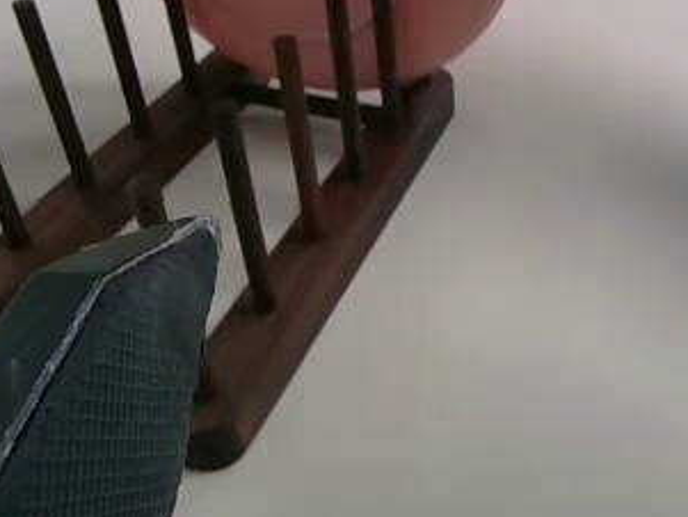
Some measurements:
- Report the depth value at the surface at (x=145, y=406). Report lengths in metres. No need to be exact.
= 0.08
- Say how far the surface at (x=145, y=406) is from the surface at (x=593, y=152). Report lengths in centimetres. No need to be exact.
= 32
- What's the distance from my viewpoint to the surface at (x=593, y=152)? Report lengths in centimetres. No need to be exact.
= 37
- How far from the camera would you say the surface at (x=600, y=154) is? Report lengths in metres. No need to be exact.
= 0.37
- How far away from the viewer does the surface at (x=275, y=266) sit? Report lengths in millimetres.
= 322
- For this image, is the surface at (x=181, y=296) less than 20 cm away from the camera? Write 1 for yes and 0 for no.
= 1
